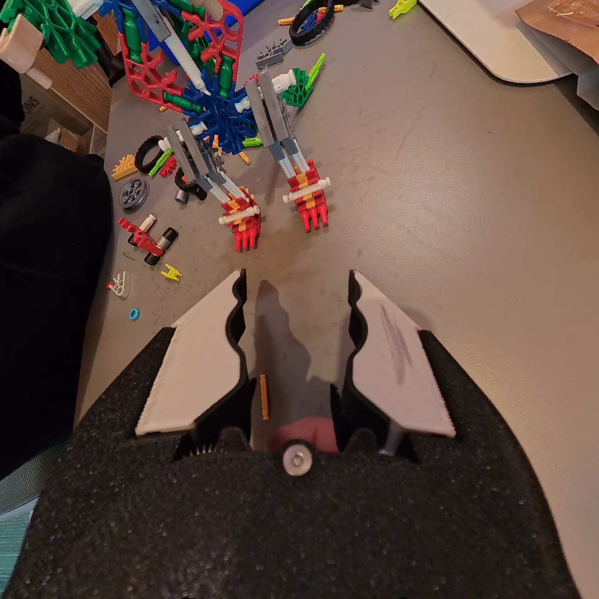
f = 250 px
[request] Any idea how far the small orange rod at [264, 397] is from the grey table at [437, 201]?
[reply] around 15.6 cm
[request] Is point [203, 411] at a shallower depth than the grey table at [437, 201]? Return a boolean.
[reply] true
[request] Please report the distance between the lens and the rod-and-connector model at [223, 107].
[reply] around 13.1 cm
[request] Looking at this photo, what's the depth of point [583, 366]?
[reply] around 10.5 cm
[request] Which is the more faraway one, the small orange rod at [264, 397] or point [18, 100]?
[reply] point [18, 100]
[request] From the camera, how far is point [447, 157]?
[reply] around 15.3 cm
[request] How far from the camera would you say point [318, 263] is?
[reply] around 16.7 cm
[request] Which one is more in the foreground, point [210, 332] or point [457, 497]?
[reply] point [457, 497]
